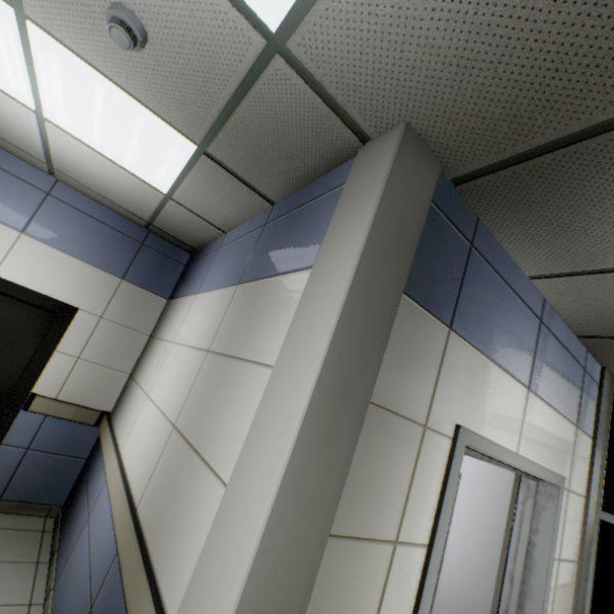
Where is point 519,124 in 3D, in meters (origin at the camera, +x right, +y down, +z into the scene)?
(0.83, -0.71, 1.28)

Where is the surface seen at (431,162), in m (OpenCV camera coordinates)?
(0.59, -0.68, 1.54)

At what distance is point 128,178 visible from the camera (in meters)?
2.94

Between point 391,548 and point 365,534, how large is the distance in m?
0.19

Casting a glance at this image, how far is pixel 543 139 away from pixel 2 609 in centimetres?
423

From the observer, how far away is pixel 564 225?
165 centimetres

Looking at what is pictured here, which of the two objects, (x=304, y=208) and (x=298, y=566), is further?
(x=304, y=208)

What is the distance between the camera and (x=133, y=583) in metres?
1.40

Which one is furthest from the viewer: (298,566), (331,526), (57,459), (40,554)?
(57,459)

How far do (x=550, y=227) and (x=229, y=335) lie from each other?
1870mm

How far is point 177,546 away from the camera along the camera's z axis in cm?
135

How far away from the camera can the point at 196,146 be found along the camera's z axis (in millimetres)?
2175

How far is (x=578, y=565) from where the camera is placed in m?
2.56

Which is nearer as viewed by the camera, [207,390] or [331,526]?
[331,526]

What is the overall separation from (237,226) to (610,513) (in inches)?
162

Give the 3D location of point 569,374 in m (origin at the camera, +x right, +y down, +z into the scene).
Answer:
(2.11, 0.54, 2.58)

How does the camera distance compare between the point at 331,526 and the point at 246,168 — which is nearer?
the point at 331,526

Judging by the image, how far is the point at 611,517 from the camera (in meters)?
2.68

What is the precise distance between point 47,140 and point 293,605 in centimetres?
373

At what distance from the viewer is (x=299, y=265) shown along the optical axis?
167 cm

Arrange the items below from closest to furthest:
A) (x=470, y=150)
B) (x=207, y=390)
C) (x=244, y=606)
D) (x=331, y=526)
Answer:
1. (x=244, y=606)
2. (x=331, y=526)
3. (x=470, y=150)
4. (x=207, y=390)

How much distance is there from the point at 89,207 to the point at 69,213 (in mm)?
212

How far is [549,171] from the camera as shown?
1416 mm
